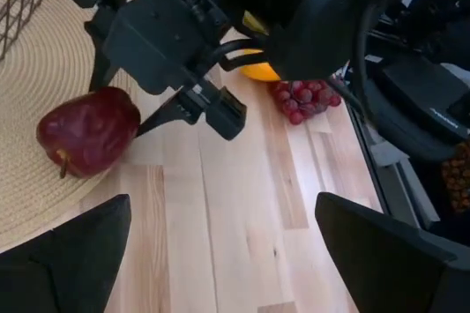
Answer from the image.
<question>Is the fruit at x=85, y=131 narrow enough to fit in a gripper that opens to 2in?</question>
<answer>No.</answer>
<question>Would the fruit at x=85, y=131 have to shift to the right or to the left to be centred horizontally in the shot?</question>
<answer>Right.</answer>
